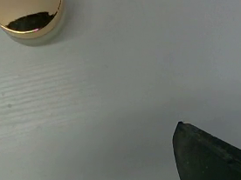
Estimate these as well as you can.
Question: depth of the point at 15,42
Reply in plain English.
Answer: The range from the camera to the point at 15,42 is 27.5 cm.

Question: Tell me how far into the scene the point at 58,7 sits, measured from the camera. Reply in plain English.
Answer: The point at 58,7 appears at a camera distance of 23.4 cm.

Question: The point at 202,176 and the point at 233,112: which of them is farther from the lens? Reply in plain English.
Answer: Measured from the camera, the farther of the point at 202,176 and the point at 233,112 is the point at 233,112.

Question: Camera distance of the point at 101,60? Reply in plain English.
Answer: Relative to the camera, the point at 101,60 sits at a depth of 28.2 cm.

